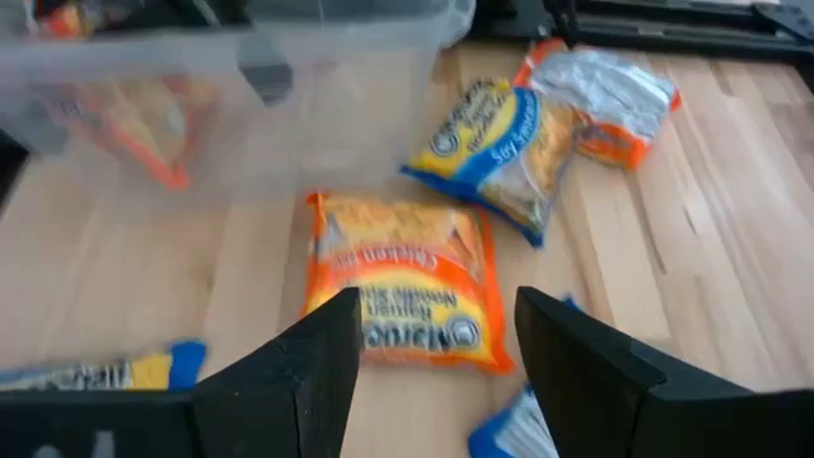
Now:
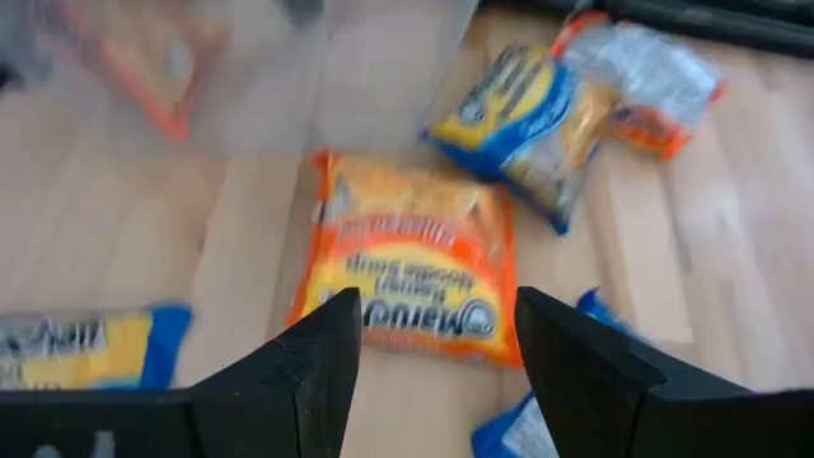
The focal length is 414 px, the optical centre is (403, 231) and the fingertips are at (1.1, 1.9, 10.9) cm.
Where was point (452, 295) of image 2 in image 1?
[439, 312]
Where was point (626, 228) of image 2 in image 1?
[599, 236]
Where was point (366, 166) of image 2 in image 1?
[353, 201]
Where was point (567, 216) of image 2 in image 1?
[541, 231]
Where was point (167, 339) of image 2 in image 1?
[185, 371]
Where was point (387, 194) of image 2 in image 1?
[373, 225]
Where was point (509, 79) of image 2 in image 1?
[477, 110]
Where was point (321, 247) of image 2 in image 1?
[317, 278]
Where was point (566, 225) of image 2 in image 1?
[541, 240]
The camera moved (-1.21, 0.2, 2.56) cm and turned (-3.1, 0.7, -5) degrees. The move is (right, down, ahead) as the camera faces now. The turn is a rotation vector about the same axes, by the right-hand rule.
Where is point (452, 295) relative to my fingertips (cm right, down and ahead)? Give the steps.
Match in image 1: (439, 312)
Lens distortion: small
Corrected for the turn = (439, 312) rotated by (3.1, -0.7, 5) degrees = (427, 292)
Shift in x = 427 - 452 = -25 px
Pixels from centre = 427 - 403 = 24 px
Depth = (focal length * move right - pixels from centre * move ahead) / shift = (414 * (-1.21) - 24 * 2.56) / (-25) = (-500.94 - 61.44) / (-25) = -562.38 / (-25) = 22.5 cm
Right of the camera = (x - centre x) * depth / focal length = (452 - 403) * 22.5 / 414 = 2.7 cm
Down from the camera = (y - centre y) * depth / focal length = (295 - 231) * 22.5 / 414 = 3.5 cm
From the fingertips = (right, down, depth) - fingertips = (2.7, 3.5, 22.5) - (1.1, 1.9, 10.9) = (1.6, 1.6, 11.6) cm
Would closing now pinch that exact spot? no
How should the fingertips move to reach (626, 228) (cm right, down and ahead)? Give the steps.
Match in image 1: (599, 236)
Lens distortion: small
Corrected for the turn = (599, 236) rotated by (3.1, -0.7, 5) degrees = (593, 230)
Shift in x = 593 - 626 = -33 px
Pixels from centre = 593 - 403 = 190 px
Depth = (focal length * move right - pixels from centre * move ahead) / shift = (414 * (-1.21) - 190 * 2.56) / (-33) = (-500.94 - 486.4) / (-33) = -987.34 / (-33) = 29.9 cm
Right of the camera: about 16.3 cm
Down from the camera: about -0.2 cm
From the fingertips = (right, down, depth) - fingertips = (16.3, -0.2, 29.9) - (1.1, 1.9, 10.9) = (15.2, -2.1, 19.0) cm
Would closing now pinch that exact spot? no
